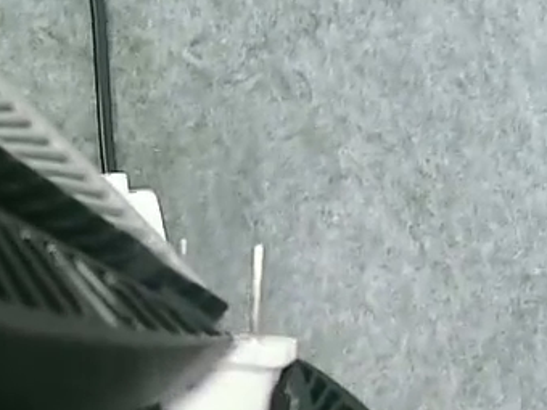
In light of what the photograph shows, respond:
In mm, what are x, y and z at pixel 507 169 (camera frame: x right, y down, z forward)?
(110, -16, 347)

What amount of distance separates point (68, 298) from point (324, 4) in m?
0.254

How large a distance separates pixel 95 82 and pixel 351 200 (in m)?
0.115

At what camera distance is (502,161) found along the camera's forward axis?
1.139 feet

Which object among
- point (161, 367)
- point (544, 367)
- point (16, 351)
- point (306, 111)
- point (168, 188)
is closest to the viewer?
point (16, 351)

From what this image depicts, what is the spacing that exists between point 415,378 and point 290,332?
63 mm

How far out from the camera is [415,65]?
0.333 metres

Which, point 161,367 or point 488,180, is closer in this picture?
point 161,367

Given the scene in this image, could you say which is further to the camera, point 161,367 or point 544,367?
point 544,367

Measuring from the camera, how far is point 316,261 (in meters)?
0.298

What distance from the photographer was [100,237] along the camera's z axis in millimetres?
109

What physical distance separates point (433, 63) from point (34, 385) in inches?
11.42

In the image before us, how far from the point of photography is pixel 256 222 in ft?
0.949

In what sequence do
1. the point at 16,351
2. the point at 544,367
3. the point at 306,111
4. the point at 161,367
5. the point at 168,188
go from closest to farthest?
the point at 16,351 < the point at 161,367 < the point at 168,188 < the point at 306,111 < the point at 544,367

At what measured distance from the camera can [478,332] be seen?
12.90 inches

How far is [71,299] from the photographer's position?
0.286 feet

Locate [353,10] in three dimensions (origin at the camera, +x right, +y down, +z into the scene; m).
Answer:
(0.034, -0.084, 0.323)

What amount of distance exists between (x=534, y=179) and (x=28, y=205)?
0.297 metres

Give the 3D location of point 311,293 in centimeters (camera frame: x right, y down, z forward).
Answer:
(1.5, 3.6, 29.5)

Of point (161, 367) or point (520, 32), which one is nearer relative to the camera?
point (161, 367)

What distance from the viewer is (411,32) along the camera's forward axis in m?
0.334

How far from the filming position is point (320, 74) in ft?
1.021

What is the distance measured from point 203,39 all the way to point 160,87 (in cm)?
2.8
